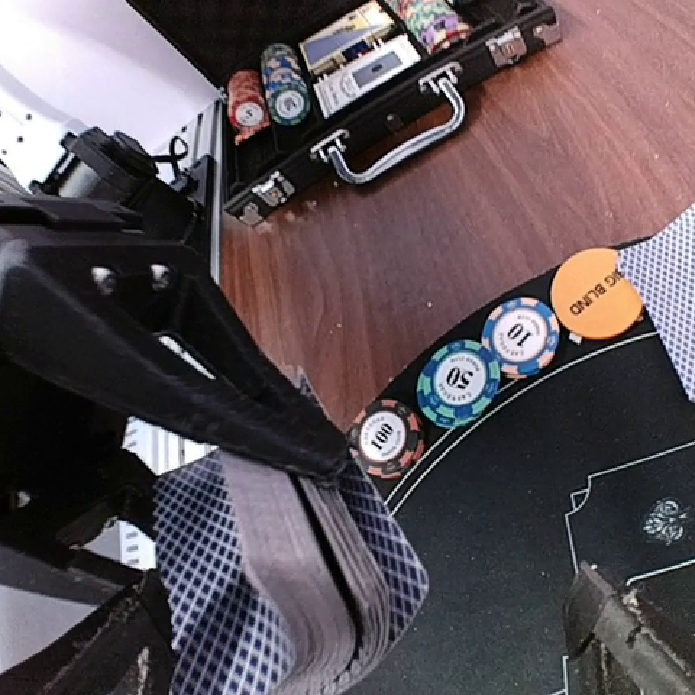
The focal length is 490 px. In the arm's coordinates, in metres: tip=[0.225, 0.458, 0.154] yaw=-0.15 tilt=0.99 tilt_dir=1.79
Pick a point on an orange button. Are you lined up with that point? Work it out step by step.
Orange button: at (597, 303)
Going straight down, the gripper lands at: (372, 607)
Error right in the image ≈ 0.058 m
Error up in the image ≈ 0.124 m
Image right, in the arm's axes = (cos(yaw), sin(yaw)) = (cos(-0.15), sin(-0.15)) = (0.989, -0.149)
Image up, in the arm's axes = (-sin(yaw), cos(yaw)) = (0.149, 0.989)
Move = error right * image right + error up * image up = 0.058 * (0.989, -0.149) + 0.124 * (0.149, 0.989) = (0.076, 0.114) m
New position = tip + move = (0.225, 0.458) + (0.076, 0.114) = (0.301, 0.572) m
Distance to move = sqrt(0.076^2 + 0.114^2) = 0.137 m
Lined up (within 0.02 m)? 0.137 >= 0.02, so no
